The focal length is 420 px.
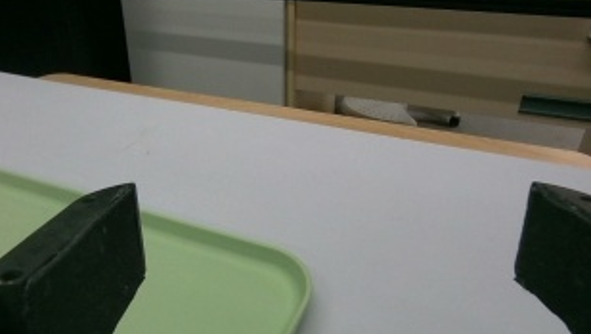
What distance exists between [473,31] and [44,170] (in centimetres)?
118.9

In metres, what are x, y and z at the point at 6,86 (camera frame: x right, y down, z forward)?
(-0.390, -0.109, 0.558)

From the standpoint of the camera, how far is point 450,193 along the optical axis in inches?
12.54

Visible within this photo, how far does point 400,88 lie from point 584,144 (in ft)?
1.842

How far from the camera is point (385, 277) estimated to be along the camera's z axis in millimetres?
232

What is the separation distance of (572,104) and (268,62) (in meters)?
0.954

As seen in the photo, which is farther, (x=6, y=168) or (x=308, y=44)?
(x=308, y=44)

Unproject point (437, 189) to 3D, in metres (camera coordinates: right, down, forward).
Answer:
(0.110, 0.018, 0.325)

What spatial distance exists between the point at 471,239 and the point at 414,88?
1153 mm

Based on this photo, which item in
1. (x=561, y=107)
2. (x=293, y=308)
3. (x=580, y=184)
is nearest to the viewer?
(x=293, y=308)

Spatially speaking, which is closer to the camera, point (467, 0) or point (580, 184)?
point (580, 184)

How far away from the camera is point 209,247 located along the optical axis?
0.250 m

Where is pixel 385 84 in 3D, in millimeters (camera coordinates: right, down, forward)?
(297, -272, 1381)

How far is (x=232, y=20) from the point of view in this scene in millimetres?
1461

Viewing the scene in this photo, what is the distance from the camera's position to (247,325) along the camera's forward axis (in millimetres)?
199

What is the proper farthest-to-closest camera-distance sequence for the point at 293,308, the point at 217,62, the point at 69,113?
the point at 217,62 → the point at 69,113 → the point at 293,308

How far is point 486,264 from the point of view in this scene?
24.4 cm

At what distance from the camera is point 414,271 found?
23.7 cm

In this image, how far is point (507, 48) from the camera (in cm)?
118.8

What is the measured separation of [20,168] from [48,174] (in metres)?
0.031

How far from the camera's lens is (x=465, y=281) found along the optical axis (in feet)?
0.758

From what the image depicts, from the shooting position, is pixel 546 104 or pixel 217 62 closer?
pixel 546 104

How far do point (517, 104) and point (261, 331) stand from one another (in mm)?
1280
